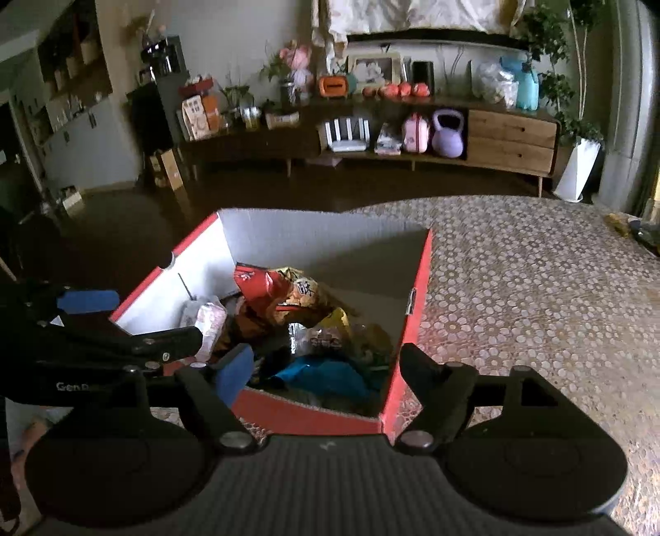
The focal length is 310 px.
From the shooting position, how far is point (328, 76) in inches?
60.07

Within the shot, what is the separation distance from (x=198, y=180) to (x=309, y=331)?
2388 millimetres

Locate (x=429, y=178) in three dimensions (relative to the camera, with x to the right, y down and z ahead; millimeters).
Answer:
(599, -563, 1675)

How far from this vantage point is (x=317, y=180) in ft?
6.095

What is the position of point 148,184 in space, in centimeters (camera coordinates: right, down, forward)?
(-167.1, -85.3, 247.2)

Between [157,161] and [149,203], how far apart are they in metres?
0.343

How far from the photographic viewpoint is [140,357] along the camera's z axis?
132mm

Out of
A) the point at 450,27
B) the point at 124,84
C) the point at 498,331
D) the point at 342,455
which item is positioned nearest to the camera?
the point at 342,455

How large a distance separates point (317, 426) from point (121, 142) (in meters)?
3.084

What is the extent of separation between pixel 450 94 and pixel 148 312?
1.893 m

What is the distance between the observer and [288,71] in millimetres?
1673

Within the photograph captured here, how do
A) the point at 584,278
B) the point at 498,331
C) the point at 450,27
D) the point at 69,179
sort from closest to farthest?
1. the point at 498,331
2. the point at 584,278
3. the point at 450,27
4. the point at 69,179

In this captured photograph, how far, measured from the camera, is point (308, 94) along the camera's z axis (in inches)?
69.11

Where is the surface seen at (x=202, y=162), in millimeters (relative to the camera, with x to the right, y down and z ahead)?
(-943, -863, 2119)

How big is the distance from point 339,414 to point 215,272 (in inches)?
12.12

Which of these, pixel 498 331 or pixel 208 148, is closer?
pixel 498 331

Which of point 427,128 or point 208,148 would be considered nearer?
point 427,128

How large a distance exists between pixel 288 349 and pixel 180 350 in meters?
0.157

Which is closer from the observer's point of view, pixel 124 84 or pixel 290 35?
pixel 290 35

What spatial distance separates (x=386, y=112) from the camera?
5.358 feet

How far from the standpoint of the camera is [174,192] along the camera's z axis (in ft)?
7.147

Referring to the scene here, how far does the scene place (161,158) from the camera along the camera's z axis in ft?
6.568

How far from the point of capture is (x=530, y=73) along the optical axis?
1.079 m
